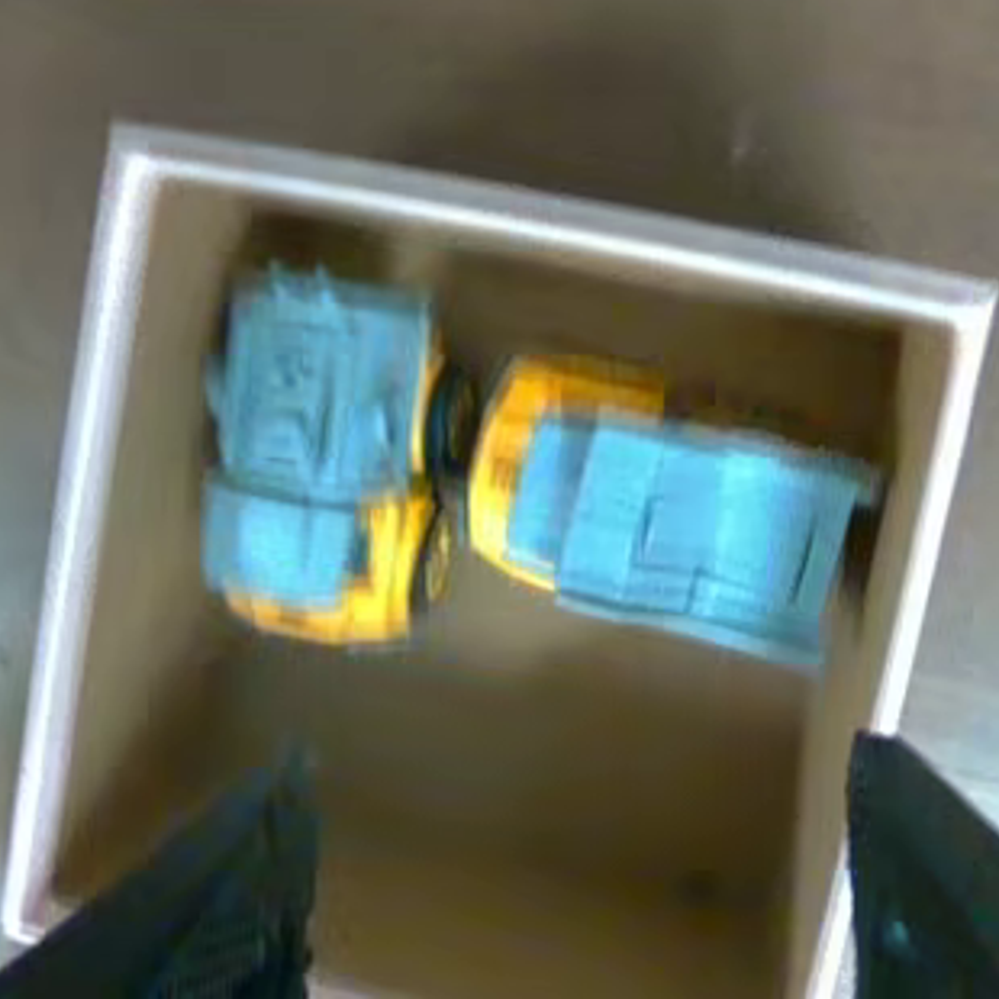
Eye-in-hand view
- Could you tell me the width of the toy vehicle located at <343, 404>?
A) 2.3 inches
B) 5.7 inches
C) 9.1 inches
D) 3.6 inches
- A) 2.3 inches
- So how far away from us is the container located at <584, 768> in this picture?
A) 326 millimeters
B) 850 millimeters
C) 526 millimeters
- A) 326 millimeters
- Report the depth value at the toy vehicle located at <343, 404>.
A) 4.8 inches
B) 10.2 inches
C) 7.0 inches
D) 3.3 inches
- B) 10.2 inches
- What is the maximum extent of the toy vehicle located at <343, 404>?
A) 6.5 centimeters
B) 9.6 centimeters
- B) 9.6 centimeters
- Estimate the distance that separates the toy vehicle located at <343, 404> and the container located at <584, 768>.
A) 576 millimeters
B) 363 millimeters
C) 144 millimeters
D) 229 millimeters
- C) 144 millimeters
